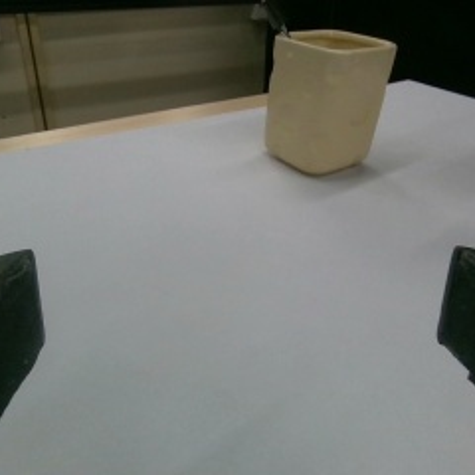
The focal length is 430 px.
Prompt: Which side of centre, right or left, is the only one the cup is present in?
Response: right

Prompt: If only the right half of the picture were kept, would the cup be cropped out?
Response: no

